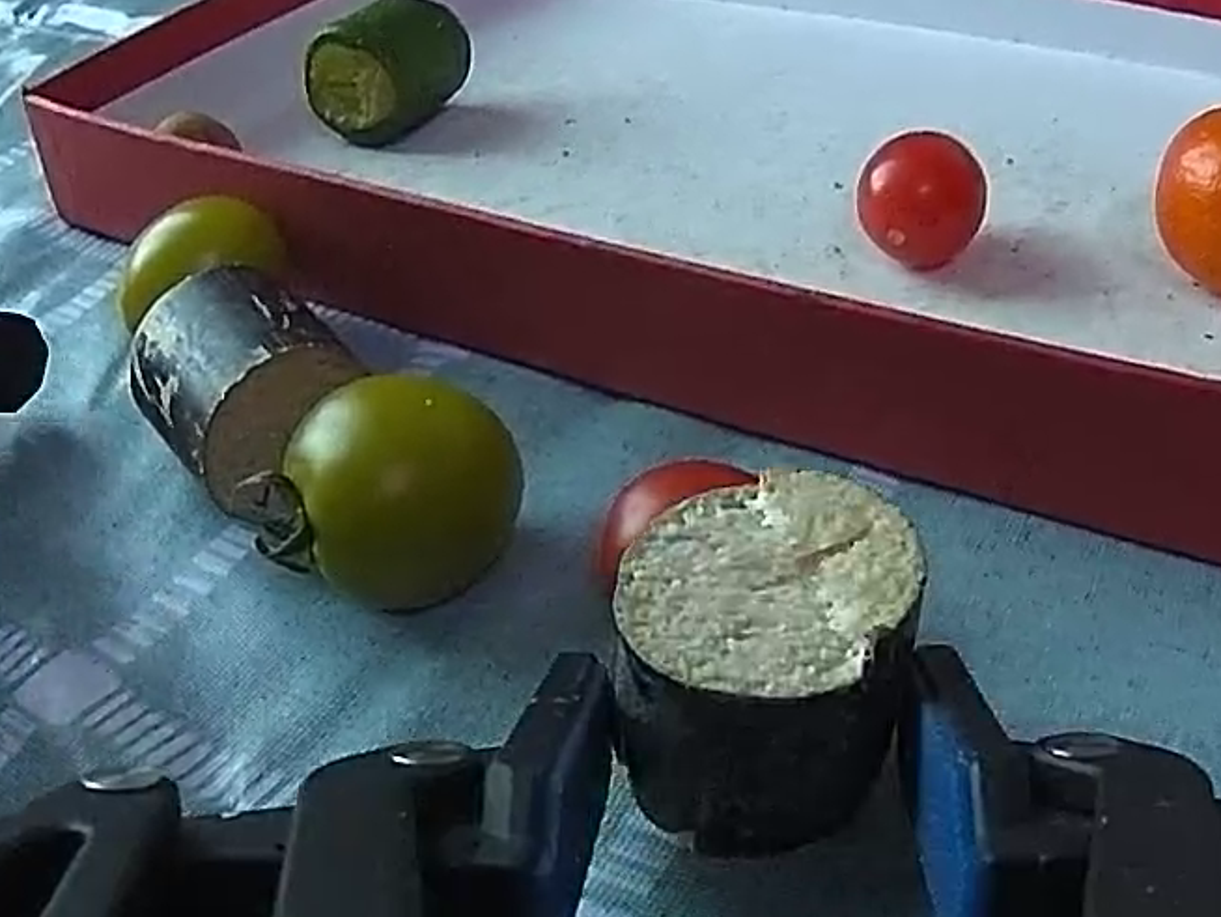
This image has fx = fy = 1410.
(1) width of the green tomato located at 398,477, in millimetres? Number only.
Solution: 35
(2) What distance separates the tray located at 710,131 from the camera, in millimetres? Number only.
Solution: 331
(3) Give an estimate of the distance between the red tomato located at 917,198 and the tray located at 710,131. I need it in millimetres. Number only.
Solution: 79
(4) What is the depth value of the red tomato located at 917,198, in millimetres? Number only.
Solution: 267
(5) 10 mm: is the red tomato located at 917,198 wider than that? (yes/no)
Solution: yes
